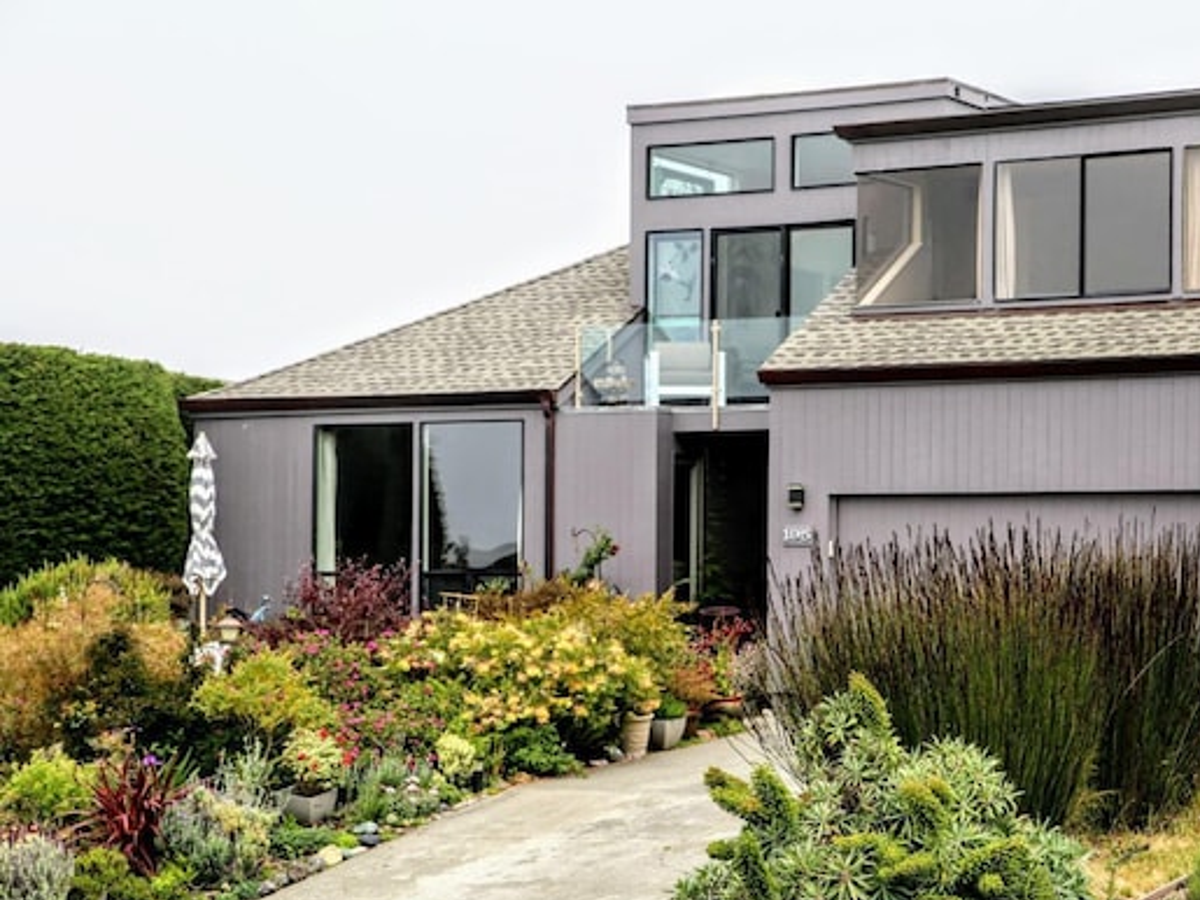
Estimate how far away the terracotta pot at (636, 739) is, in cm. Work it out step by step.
Edges: (639, 713), (631, 760)
Actual size ≈ 35.6 cm
Size in pixels = √((639 - 631)² + (760 - 713)²) = 48 px
Focal length ≈ 2000 px
Depth = focal length × actual size / size in pixels = 2000 × 35.6 / 48 = 1483.3 cm
